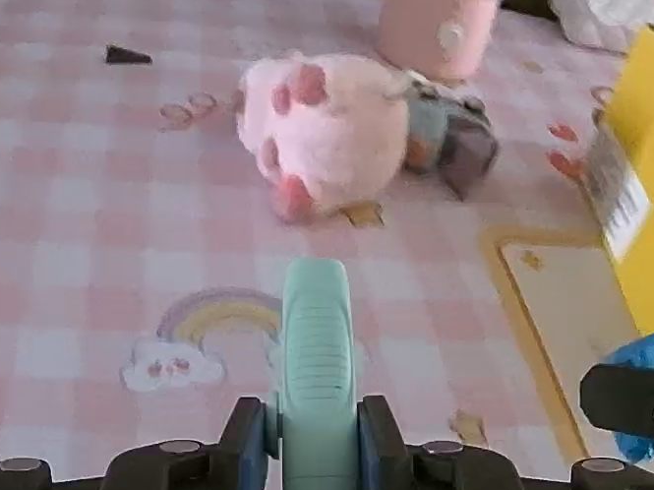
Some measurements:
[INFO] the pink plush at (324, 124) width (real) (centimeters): 9.1
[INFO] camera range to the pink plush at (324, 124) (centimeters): 35.2
